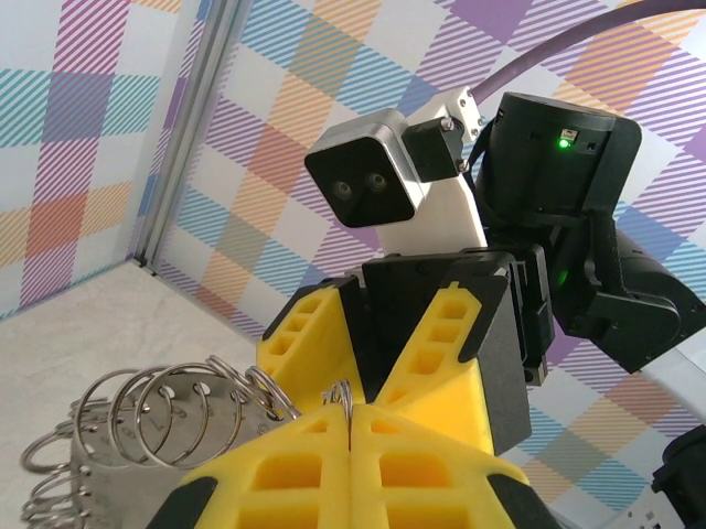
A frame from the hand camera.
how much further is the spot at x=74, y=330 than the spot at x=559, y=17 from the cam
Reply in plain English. How much farther the spot at x=74, y=330 is than the spot at x=559, y=17 from the camera: 3.5 inches.
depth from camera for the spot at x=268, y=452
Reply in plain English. Judging by eye, the spot at x=268, y=452 is 2.8 inches from the camera.
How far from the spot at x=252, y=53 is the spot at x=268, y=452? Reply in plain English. Straight-line distance, the spot at x=268, y=452 to the spot at x=252, y=53: 28.0 inches.
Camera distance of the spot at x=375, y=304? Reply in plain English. Relative to the camera, the spot at x=375, y=304 sits at a depth of 8.2 inches.
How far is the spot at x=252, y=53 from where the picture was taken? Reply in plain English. In camera coordinates, the spot at x=252, y=53 has a depth of 26.3 inches.
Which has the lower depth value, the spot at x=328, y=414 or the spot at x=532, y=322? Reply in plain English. The spot at x=328, y=414 and the spot at x=532, y=322 differ in depth, and the closer of them is the spot at x=328, y=414.
